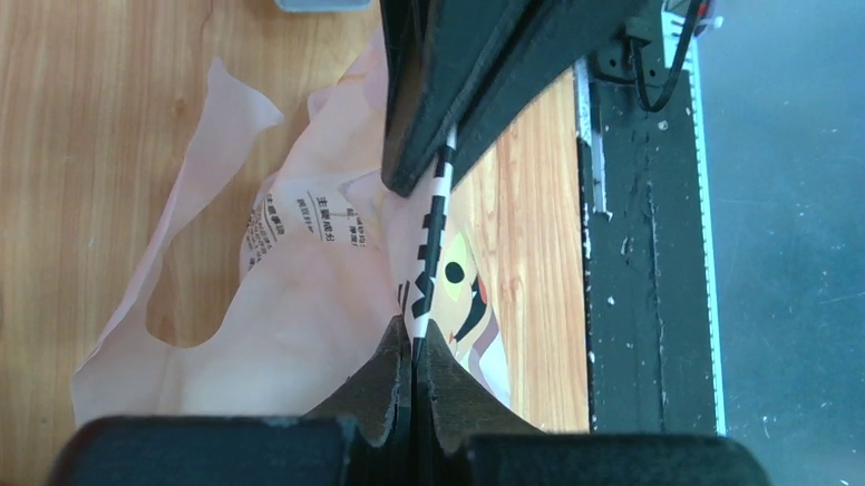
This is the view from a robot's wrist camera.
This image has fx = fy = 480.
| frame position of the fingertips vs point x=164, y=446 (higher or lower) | higher |
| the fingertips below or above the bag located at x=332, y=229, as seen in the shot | below |
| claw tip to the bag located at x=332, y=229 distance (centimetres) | 6.6 |
